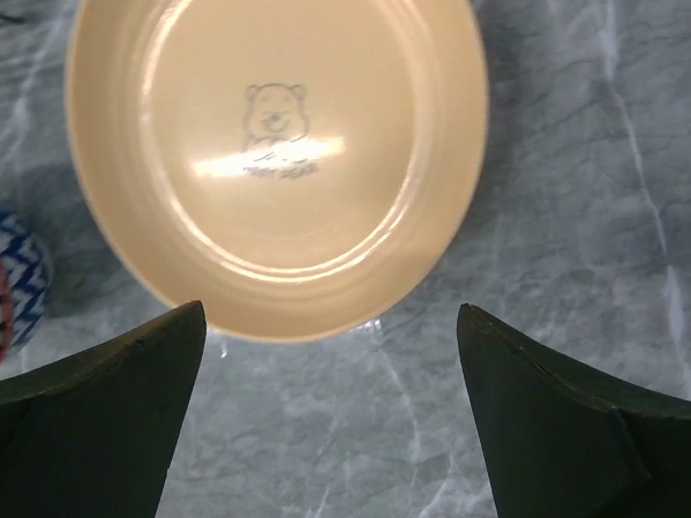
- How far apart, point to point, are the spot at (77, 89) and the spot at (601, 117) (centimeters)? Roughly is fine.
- approximately 24 cm
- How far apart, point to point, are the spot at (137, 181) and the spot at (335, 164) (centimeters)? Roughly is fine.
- approximately 11 cm
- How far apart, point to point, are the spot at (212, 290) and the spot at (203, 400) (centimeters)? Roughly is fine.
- approximately 8 cm
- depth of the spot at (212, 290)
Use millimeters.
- approximately 235 mm
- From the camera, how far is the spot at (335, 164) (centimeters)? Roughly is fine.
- approximately 21 cm
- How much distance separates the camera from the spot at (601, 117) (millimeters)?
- approximately 178 mm
